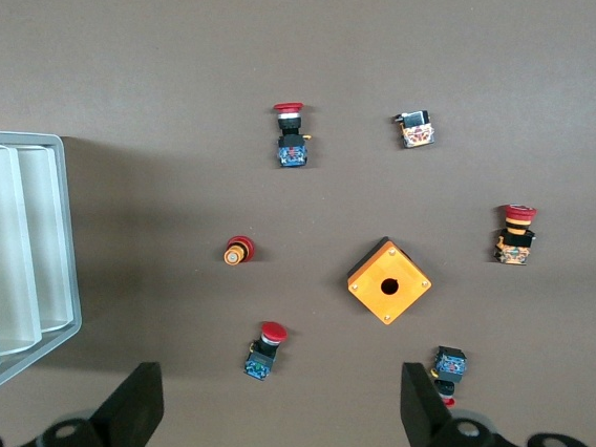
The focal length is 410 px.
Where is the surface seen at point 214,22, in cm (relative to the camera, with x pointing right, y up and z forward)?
(-10.4, 25.1, 51.9)

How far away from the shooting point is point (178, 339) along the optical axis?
605 millimetres

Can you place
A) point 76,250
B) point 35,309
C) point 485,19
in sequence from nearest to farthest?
point 485,19
point 35,309
point 76,250

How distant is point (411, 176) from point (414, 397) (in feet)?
1.426

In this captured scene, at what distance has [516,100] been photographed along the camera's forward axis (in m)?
0.500

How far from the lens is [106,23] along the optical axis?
20.97 inches

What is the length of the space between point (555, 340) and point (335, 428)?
347mm

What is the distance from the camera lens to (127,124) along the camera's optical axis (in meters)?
0.554

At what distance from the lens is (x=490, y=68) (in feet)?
1.629

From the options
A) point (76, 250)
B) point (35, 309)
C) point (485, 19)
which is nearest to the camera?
point (485, 19)

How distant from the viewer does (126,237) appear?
584 millimetres

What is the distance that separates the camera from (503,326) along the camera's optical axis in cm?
55.4

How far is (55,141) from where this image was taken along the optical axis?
553mm

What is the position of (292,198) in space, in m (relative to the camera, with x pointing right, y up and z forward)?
(-0.007, 0.033, 0.550)

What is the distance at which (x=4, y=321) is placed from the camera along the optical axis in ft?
1.660

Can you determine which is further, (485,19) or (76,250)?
(76,250)

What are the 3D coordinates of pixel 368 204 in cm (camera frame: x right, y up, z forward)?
(9.5, 2.6, 54.2)

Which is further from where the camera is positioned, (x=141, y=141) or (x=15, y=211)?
(x=141, y=141)

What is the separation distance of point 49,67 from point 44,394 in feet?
1.604

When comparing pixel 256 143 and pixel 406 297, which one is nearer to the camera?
pixel 406 297

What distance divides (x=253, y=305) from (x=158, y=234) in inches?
6.55

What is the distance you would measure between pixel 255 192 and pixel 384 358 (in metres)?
0.301

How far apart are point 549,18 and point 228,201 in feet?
1.506
